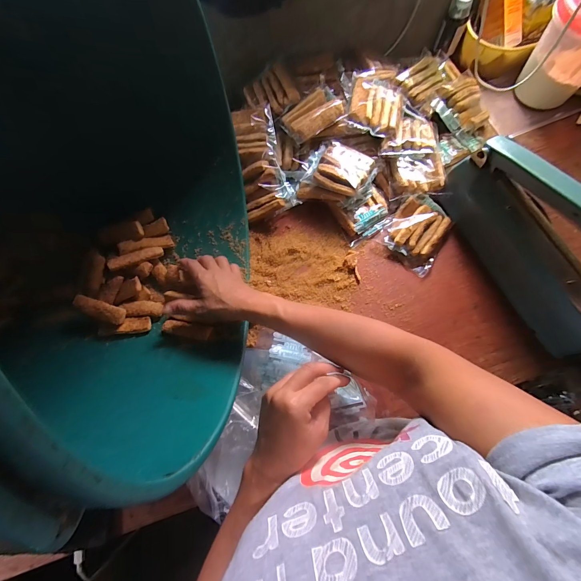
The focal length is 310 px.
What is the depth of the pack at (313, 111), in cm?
48.4
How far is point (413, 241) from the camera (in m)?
0.464
